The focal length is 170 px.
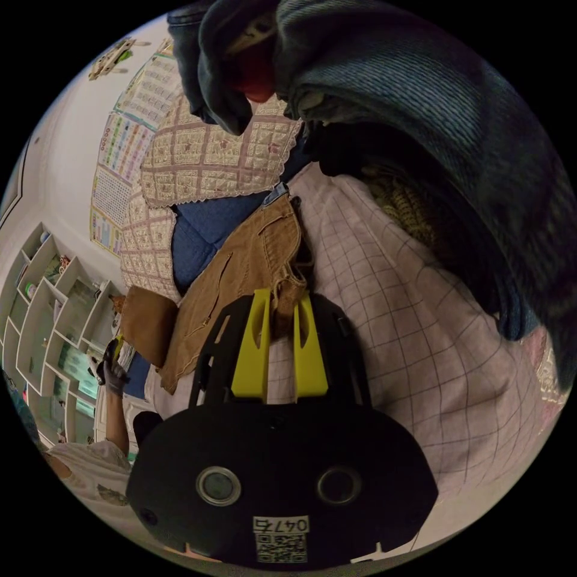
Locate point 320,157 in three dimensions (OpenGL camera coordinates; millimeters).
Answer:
(49, 222, -224)

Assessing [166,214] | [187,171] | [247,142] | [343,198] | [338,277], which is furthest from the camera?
[166,214]

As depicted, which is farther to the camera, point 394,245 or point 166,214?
point 166,214

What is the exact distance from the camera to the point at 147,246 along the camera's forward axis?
0.743 meters

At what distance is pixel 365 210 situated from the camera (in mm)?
166

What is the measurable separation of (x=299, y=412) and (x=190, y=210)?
31.31 inches

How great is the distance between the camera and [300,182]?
381 millimetres

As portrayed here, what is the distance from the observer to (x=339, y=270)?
17.3 cm

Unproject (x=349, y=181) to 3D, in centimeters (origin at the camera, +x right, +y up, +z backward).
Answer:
(8.1, 15.5, -19.6)

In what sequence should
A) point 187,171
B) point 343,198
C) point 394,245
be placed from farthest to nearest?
point 187,171 > point 343,198 > point 394,245

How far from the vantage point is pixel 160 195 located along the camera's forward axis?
59.2 centimetres

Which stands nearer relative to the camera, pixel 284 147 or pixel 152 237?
pixel 284 147

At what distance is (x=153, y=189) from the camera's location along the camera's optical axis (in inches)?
22.70

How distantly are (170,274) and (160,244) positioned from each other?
0.169m

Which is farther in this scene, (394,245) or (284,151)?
(284,151)

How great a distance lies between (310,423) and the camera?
4.5 cm

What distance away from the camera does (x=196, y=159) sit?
44.5cm

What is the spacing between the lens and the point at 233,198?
52.8 centimetres

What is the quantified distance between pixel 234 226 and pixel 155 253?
0.527 meters

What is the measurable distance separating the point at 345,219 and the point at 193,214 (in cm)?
67.6

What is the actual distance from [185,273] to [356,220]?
906 millimetres

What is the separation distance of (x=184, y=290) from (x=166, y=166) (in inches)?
26.73

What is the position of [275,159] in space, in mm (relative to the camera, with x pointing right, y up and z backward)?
(-47, 411, -426)
